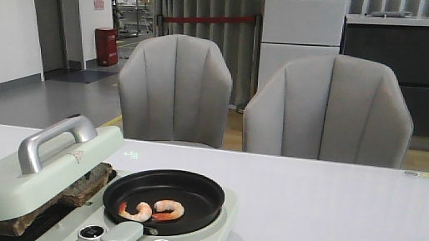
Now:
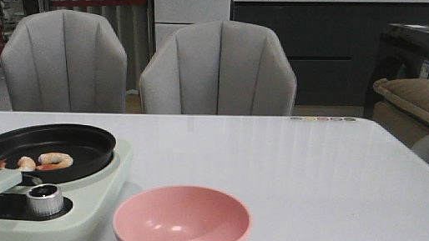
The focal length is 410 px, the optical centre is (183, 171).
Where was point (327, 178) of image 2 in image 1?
out of view
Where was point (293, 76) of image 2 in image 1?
[409, 118]
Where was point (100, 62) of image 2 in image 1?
[206, 85]
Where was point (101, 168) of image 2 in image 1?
[210, 222]
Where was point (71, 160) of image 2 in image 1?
[182, 210]
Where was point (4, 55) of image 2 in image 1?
[122, 75]
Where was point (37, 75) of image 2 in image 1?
[147, 95]
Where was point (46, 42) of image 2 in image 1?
[158, 64]
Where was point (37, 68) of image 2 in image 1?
[148, 89]
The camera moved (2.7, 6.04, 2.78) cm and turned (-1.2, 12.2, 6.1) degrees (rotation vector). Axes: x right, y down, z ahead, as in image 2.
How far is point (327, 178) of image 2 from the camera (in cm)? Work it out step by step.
Same point in image 1: out of view, so can't triangulate
Depth by eye ≈ 61.1 cm
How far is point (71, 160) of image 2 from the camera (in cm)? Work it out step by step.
Same point in image 1: (182, 210)
Lens distortion: small
With the camera's turn undone = (182, 210) rotated by (1.2, -12.2, -6.1) degrees = (97, 207)
Disparity in y = 207 − 160 = 47 px
Pixels from centre = 207 − 171 = 36 px
Depth = (focal length × move down − pixels from centre × move ahead) ÷ disparity = (410 × 6.04 − 36 × 2.78) ÷ 47 = (2476.4 − 100.08) ÷ 47 = 2376.32 ÷ 47 = 50.6 cm
